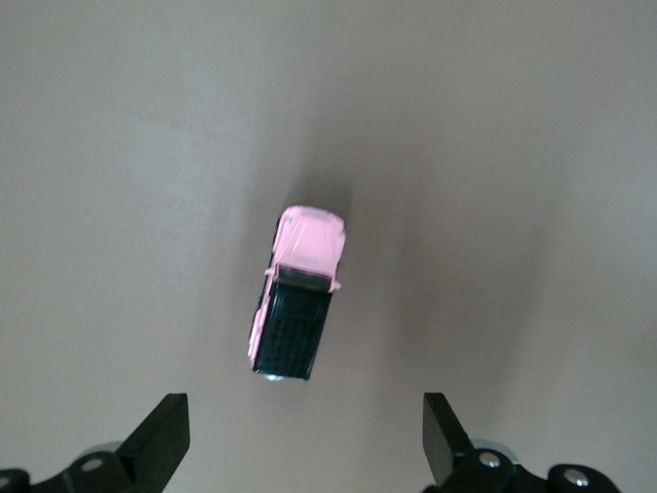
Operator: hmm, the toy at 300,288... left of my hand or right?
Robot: Left for the toy at 300,288.
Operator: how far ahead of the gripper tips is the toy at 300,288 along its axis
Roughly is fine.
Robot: 0.12 m more.
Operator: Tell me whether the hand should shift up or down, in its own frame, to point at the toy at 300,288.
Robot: Move up.
